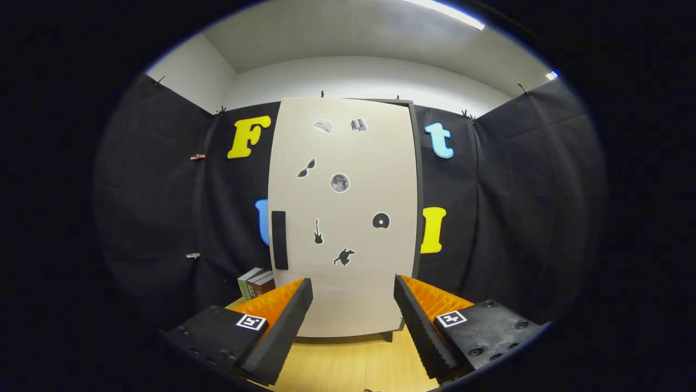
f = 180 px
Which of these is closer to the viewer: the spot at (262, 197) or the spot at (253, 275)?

spot at (253, 275)

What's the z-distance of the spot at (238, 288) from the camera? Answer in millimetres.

786

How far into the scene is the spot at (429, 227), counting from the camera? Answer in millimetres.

837

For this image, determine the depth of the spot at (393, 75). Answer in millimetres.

893

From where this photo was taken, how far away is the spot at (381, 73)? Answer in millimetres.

889

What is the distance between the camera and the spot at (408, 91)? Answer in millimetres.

885

